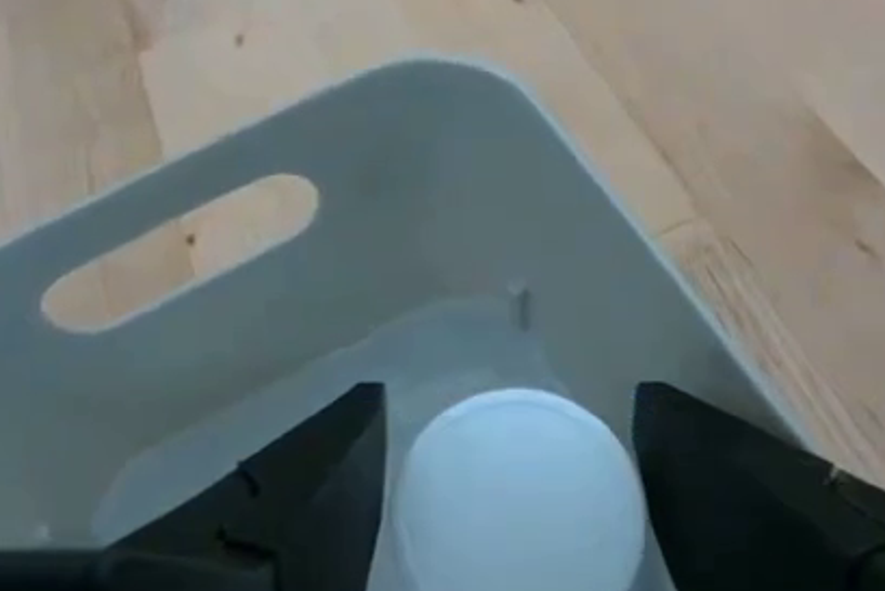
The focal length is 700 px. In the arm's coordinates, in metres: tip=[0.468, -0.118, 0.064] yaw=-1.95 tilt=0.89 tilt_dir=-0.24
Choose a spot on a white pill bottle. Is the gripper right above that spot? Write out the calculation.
White pill bottle: pixel (518, 527)
Where the gripper would land: (508, 408)
Error right in the image ≈ 0.002 m
Error up in the image ≈ -0.021 m
Image right, in the arm's axes = (cos(yaw), sin(yaw)) = (cos(-1.95), sin(-1.95)) = (-0.370, -0.929)
Image up, in the arm's axes = (-sin(yaw), cos(yaw)) = (0.929, -0.370)
Move = error right × image right + error up × image up = 0.002 × (-0.370, -0.929) + (-0.021) × (0.929, -0.370) = (-0.020, 0.006) m
Goal = tip + move = (0.468, -0.118) + (-0.020, 0.006) = (0.448, -0.112) m
Length of the move = √((-0.020)² + 0.006²) = 0.021 m
Lined up (within 0.02 m)? 0.021 ≥ 0.02, so no
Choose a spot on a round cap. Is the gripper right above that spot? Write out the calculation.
Round cap: pixel (518, 464)
Where the gripper would land: (508, 408)
Error right in the image ≈ 0.002 m
Error up in the image ≈ -0.013 m
Image right, in the arm's axes = (cos(yaw), sin(yaw)) = (cos(-1.95), sin(-1.95)) = (-0.370, -0.929)
Image up, in the arm's axes = (-sin(yaw), cos(yaw)) = (0.929, -0.370)
Move = error right × image right + error up × image up = 0.002 × (-0.370, -0.929) + (-0.013) × (0.929, -0.370) = (-0.013, 0.003) m
Goal = tip + move = (0.468, -0.118) + (-0.013, 0.003) = (0.455, -0.115) m
Length of the move = √((-0.013)² + 0.003²) = 0.013 m
Lined up (within 0.02 m)? 0.013 < 0.02, so yes
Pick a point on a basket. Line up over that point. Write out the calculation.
Basket: pixel (7, 395)
Where the gripper would land: (508, 408)
Error right in the image ≈ -0.102 m
Error up in the image ≈ 0.012 m
Image right, in the arm's axes = (cos(yaw), sin(yaw)) = (cos(-1.95), sin(-1.95)) = (-0.370, -0.929)
Image up, in the arm's axes = (-sin(yaw), cos(yaw)) = (0.929, -0.370)
Move = error right × image right + error up × image up = -0.102 × (-0.370, -0.929) + 0.012 × (0.929, -0.370) = (0.049, 0.090) m
Goal = tip + move = (0.468, -0.118) + (0.049, 0.090) = (0.517, -0.028) m
Length of the move = √(0.049² + 0.090²) = 0.102 m
Lined up before moving (within 0.02 m)? 0.102 ≥ 0.02, so no
